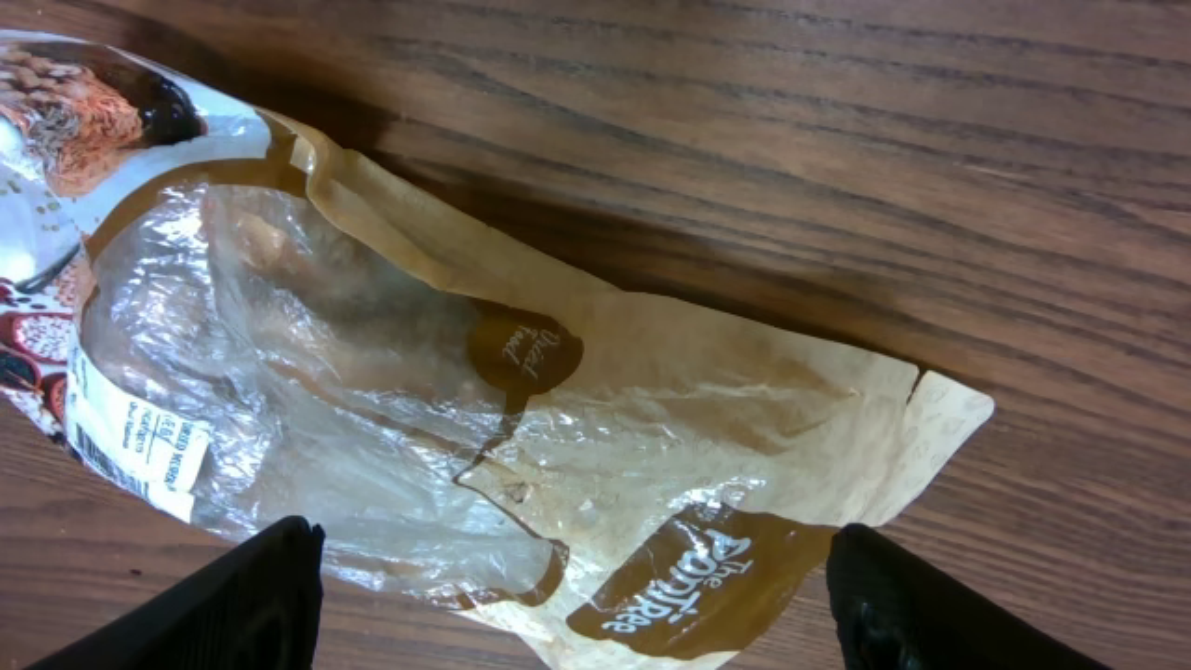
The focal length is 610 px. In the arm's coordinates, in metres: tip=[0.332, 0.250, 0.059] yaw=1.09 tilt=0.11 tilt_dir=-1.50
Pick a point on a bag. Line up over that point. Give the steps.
Bag: pixel (581, 456)
Where the gripper would land: (604, 440)
Offset right in the picture ≈ -0.004 m
Offset up in the picture ≈ -0.005 m
Picture right, in the arm's axes = (cos(yaw), sin(yaw)) = (cos(1.09), sin(1.09)) = (0.462, 0.887)
Picture up, in the arm's axes = (-sin(yaw), cos(yaw)) = (-0.887, 0.462)
Move = offset right × picture right + offset up × picture up = -0.004 × (0.462, 0.887) + (-0.005) × (-0.887, 0.462) = (0.003, -0.006) m
New position = tip + move = (0.332, 0.250) + (0.003, -0.006) = (0.335, 0.244) m
Distance to move = √(0.003² + (-0.006)²) = 0.007 m
Lined up already (within 0.02 m)? 0.007 < 0.02, so yes
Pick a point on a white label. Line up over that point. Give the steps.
White label: pixel (138, 443)
Where the gripper would land: (604, 440)
Offset right in the picture ≈ -0.105 m
Offset up in the picture ≈ -0.011 m
Picture right, in the arm's axes = (cos(yaw), sin(yaw)) = (cos(1.09), sin(1.09)) = (0.462, 0.887)
Picture up, in the arm's axes = (-sin(yaw), cos(yaw)) = (-0.887, 0.462)
Move = offset right × picture right + offset up × picture up = -0.105 × (0.462, 0.887) + (-0.011) × (-0.887, 0.462) = (-0.039, -0.098) m
New position = tip + move = (0.332, 0.250) + (-0.039, -0.098) = (0.293, 0.152) m
Distance to move = √((-0.039)² + (-0.098)²) = 0.105 m
Lined up already (within 0.02 m)? 0.105 ≥ 0.02, so no
